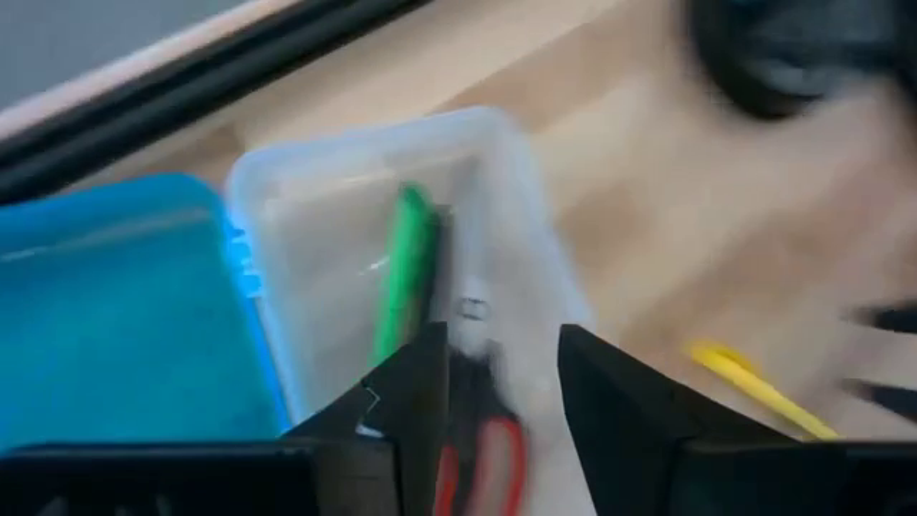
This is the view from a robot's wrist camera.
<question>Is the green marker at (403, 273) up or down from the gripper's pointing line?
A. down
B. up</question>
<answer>A</answer>
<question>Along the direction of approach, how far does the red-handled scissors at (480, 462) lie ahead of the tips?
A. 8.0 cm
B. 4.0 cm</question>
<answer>A</answer>
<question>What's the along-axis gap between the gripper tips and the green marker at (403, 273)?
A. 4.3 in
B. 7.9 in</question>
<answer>A</answer>
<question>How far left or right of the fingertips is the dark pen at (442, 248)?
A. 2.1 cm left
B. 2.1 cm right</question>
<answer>A</answer>
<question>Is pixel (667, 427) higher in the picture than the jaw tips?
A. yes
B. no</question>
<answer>B</answer>
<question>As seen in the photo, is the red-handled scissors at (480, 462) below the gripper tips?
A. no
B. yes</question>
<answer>B</answer>
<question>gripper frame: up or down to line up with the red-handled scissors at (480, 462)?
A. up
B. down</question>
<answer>B</answer>
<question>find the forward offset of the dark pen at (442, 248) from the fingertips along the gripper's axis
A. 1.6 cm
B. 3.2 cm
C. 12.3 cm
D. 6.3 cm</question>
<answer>C</answer>
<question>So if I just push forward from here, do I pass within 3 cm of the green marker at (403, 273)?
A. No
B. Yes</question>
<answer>A</answer>
